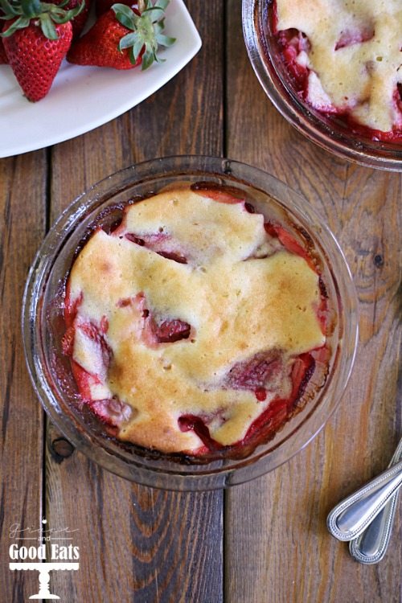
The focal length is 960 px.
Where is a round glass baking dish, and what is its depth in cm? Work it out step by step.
Pixel: (54, 325)
Opposite edges: (160, 161), (189, 489)
Size in pixels = √((189 - 160)² + (489 - 161)²) = 329 px
True size ≈ 16.2 cm
Depth = focal length × true size / size in pixels = 960 × 16.2 / 329 = 47.3 cm
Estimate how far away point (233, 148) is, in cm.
49.3
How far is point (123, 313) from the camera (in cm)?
45.5
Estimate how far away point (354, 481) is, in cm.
48.9
